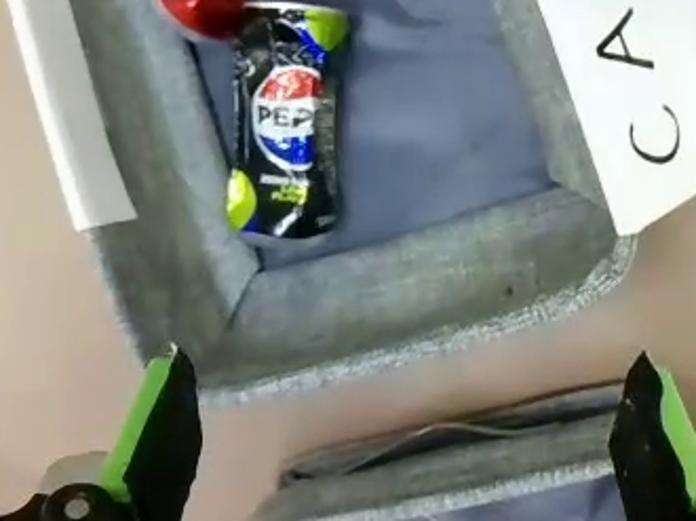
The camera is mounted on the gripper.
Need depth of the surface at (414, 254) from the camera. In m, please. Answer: Close to 0.366m.
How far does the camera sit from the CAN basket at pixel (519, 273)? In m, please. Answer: I'd say 0.335m.
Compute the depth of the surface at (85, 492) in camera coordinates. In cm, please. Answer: 10.4cm from the camera.
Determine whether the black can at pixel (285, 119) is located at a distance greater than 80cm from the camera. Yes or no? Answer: No
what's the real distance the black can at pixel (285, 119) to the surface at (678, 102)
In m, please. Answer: Just about 0.171m.
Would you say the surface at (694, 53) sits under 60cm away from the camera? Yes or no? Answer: Yes
